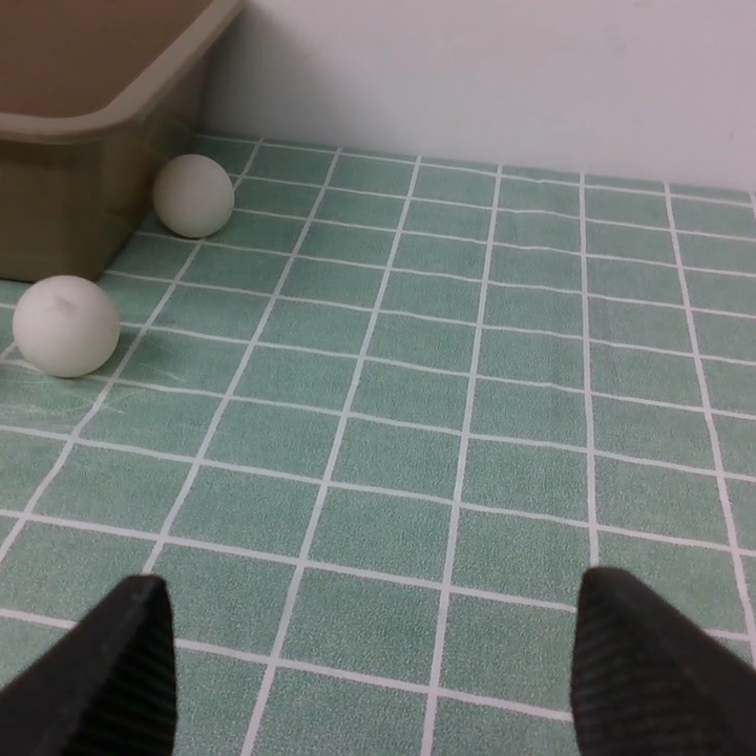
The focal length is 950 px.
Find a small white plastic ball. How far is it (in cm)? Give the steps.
Location: (66, 316)
Edges: (28, 288), (103, 363)
Span in the image = √((103 - 28)² + (363 - 288)²) = 106 px
Real span ≈ 3.9 cm
Depth = focal length · real span / span in the image = 950 · 3.9 / 106 = 35.0 cm
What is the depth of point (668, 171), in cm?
54.4
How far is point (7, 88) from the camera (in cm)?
57.9
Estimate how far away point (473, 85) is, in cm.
53.4
